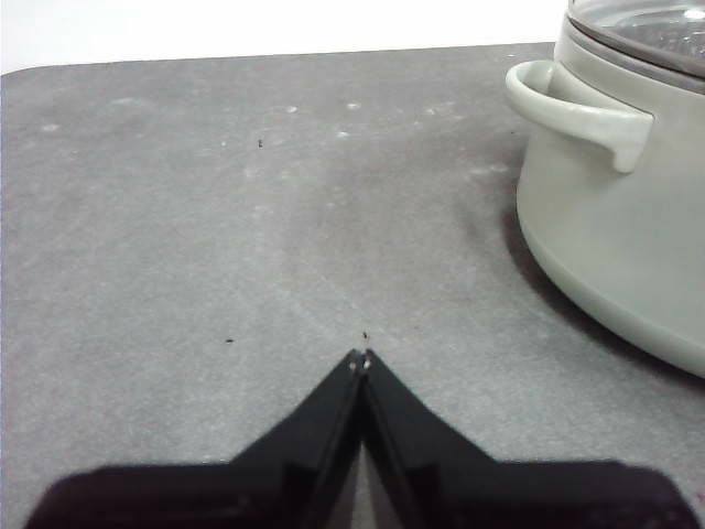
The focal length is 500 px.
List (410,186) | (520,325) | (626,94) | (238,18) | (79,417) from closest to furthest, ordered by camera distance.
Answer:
(626,94) → (79,417) → (520,325) → (410,186) → (238,18)

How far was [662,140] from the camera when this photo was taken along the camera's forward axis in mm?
187

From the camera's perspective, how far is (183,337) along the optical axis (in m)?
0.263

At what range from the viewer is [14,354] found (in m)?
0.254

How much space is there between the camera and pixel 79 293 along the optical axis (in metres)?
0.290

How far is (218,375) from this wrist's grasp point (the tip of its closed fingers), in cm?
13.3

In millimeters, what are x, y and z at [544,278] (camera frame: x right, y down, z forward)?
(109, 8, 299)

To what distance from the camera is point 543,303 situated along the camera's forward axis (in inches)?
11.11

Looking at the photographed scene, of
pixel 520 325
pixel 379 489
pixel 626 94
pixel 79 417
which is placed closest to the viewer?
pixel 379 489

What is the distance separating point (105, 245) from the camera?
1.076ft

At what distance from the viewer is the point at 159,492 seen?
5.3 centimetres

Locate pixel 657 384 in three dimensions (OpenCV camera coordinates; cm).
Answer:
(14.0, 5.6, 23.8)

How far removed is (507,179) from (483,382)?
0.207m

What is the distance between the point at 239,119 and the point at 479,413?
382mm

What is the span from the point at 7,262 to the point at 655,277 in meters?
0.359

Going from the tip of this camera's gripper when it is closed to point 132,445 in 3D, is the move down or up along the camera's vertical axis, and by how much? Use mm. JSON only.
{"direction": "down", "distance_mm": 50}

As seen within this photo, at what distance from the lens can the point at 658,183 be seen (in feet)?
0.636

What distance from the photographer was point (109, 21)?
24.76 inches

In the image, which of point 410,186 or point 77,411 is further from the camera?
point 410,186

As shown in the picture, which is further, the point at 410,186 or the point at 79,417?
the point at 410,186

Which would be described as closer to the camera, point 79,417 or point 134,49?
point 79,417

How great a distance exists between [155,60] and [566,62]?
0.585 m

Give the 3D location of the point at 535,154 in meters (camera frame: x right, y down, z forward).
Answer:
(0.093, -0.059, 0.268)

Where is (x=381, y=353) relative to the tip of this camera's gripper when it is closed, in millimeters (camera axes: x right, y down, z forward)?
(11, 18, 121)

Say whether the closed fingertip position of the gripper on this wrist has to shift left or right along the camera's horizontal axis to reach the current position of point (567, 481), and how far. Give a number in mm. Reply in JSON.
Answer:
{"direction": "right", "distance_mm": 22}

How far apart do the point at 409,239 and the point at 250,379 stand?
0.470ft

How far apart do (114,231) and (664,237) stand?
32.0 cm
